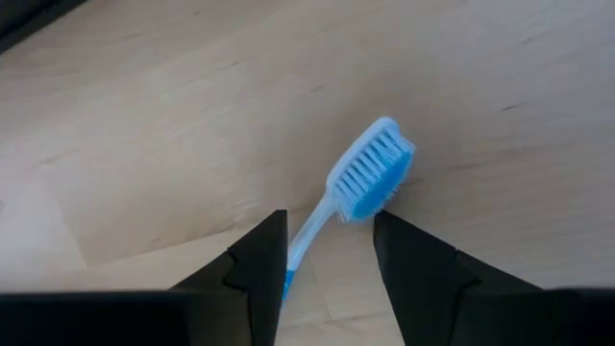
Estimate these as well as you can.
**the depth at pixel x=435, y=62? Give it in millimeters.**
87 mm.

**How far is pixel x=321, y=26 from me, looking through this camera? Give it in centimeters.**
9.2 cm.

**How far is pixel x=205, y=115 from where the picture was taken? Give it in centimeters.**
10.7 cm.

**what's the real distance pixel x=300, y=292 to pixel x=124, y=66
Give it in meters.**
0.103 m.

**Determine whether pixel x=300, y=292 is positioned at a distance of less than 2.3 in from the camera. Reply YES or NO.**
NO.

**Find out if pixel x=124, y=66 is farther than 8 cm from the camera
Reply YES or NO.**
YES.

